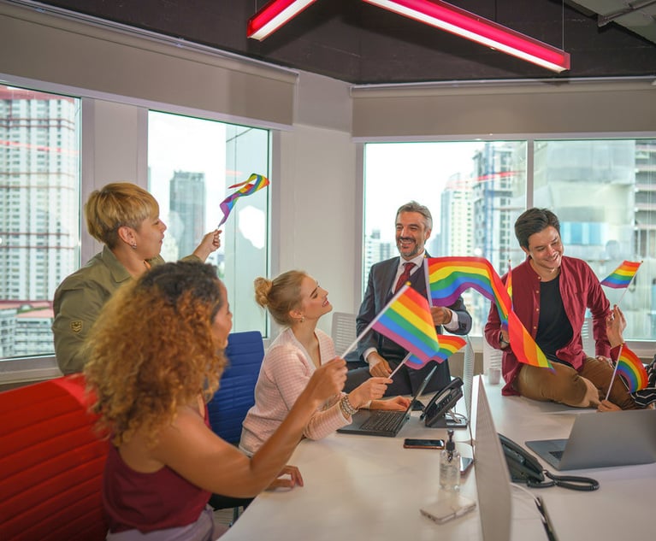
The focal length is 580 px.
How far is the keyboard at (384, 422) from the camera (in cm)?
231.4
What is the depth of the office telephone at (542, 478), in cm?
177.1
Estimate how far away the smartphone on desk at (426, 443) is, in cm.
208.0
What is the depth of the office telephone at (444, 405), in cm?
233.8
